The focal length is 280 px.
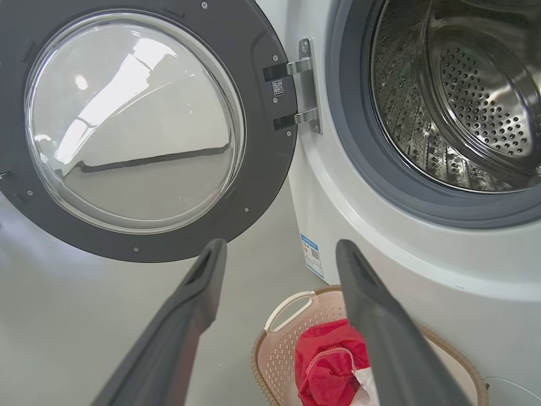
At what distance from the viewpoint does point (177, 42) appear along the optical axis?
33.8 centimetres

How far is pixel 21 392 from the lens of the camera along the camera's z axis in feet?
1.878

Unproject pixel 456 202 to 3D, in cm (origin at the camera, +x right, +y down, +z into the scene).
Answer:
(21.3, 0.0, 31.0)

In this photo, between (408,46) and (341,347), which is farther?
(408,46)

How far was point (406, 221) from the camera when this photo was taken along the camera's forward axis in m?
0.372

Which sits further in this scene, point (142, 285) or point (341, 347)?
point (142, 285)

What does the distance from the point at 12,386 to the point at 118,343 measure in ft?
0.822

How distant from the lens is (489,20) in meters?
0.422

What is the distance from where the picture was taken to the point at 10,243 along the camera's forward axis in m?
1.189

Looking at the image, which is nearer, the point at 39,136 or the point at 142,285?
the point at 39,136

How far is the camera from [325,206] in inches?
19.23

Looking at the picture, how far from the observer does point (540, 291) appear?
0.250 m

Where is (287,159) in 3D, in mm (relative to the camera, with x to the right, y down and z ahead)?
(28, -72, 462)

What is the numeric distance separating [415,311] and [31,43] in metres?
0.617

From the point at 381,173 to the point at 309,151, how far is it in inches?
5.19

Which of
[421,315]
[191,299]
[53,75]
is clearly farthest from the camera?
[421,315]

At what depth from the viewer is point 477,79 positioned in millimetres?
484

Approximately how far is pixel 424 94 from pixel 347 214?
303 millimetres

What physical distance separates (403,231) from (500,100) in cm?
32.6

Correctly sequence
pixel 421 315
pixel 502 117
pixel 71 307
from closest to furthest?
pixel 421 315 < pixel 502 117 < pixel 71 307

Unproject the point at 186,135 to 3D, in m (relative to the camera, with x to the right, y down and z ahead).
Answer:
(-0.116, -0.094, 0.381)

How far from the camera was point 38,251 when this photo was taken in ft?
3.546

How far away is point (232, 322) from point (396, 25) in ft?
2.176
